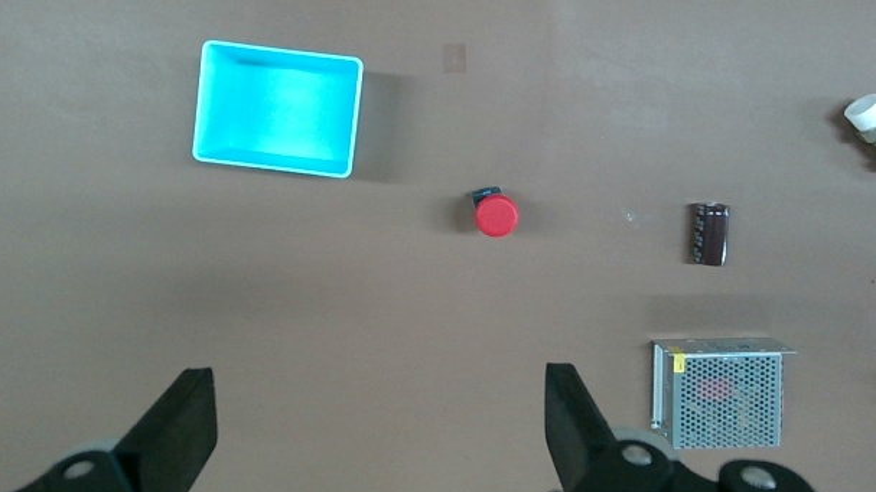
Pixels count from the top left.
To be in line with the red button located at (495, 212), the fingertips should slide 8 centimetres right.
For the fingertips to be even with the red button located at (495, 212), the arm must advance 35 centimetres.
